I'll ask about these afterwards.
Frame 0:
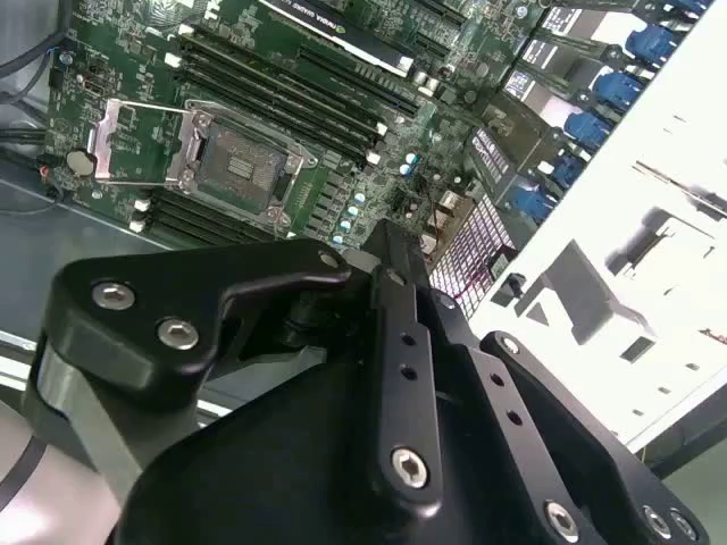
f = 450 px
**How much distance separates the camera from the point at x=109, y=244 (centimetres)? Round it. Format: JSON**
{"answer_cm": 35}

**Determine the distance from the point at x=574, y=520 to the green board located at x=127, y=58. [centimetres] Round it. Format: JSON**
{"answer_cm": 36}

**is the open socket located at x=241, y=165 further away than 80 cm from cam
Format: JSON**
{"answer": false}

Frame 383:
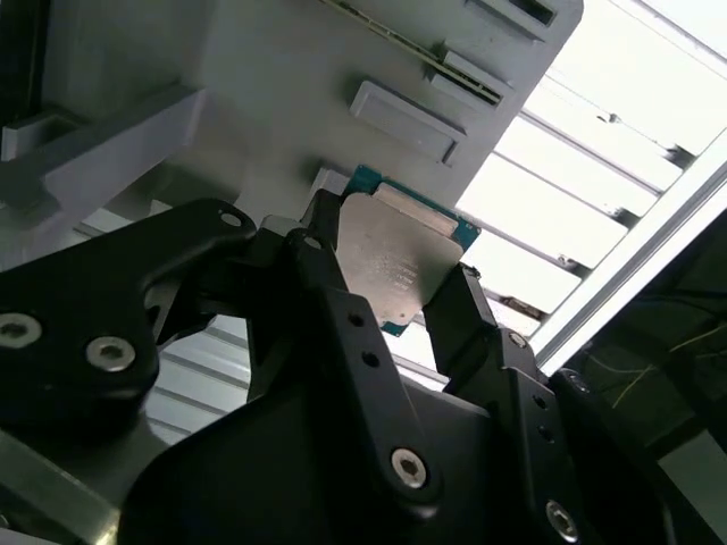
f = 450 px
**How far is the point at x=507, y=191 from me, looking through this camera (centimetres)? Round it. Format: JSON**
{"answer_cm": 25}

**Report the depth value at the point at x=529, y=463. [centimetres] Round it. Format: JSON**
{"answer_cm": 7}

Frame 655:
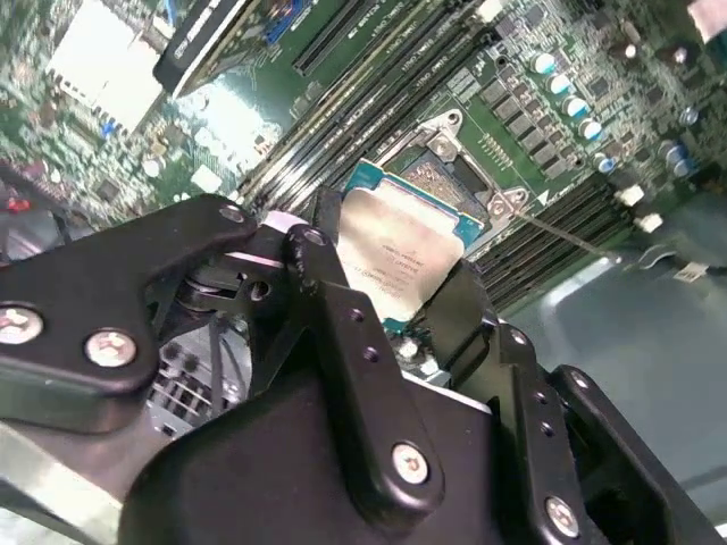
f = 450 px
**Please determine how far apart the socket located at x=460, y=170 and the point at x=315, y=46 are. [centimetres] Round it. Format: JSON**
{"answer_cm": 9}

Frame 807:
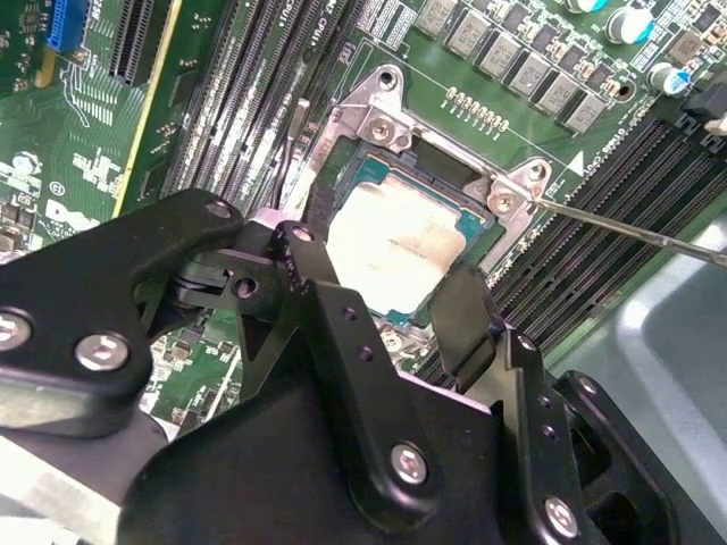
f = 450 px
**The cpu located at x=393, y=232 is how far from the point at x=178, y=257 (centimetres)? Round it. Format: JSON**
{"answer_cm": 8}

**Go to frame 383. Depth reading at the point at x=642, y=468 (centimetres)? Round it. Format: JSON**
{"answer_cm": 9}

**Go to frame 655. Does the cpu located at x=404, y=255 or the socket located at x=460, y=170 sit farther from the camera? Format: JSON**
{"answer": "socket"}

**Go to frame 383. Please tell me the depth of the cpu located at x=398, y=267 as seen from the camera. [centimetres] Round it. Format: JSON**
{"answer_cm": 15}

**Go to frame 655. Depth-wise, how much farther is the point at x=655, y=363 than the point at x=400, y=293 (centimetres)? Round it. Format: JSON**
{"answer_cm": 4}

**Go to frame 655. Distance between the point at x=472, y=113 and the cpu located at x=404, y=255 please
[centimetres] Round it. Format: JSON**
{"answer_cm": 11}

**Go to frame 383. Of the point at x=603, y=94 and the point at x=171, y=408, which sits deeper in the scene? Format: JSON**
{"answer": "point at x=171, y=408"}

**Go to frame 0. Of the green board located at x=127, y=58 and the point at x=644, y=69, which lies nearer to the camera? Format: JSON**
{"answer": "point at x=644, y=69"}

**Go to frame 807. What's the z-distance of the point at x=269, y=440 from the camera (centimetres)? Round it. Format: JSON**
{"answer_cm": 6}

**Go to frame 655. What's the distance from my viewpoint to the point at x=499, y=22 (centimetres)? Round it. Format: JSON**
{"answer_cm": 18}

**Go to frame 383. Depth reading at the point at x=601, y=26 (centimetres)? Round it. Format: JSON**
{"answer_cm": 21}

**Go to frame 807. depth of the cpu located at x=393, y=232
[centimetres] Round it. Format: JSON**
{"answer_cm": 15}

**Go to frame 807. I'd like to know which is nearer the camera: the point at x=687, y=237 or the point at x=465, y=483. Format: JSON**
{"answer": "point at x=465, y=483"}

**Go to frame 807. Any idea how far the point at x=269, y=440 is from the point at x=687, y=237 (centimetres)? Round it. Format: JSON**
{"answer_cm": 17}

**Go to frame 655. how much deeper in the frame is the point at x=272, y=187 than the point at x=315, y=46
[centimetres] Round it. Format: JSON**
{"answer_cm": 4}

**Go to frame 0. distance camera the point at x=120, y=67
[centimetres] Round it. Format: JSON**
{"answer_cm": 31}

